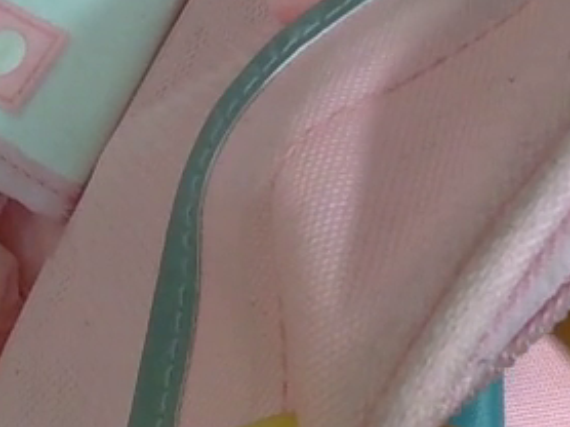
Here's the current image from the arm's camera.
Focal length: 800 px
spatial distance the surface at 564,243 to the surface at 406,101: 33 mm
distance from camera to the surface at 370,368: 81 mm
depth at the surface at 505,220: 78 mm
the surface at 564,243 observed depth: 77 mm
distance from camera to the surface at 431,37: 106 mm
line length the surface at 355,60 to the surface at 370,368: 47 mm
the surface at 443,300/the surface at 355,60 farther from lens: the surface at 355,60
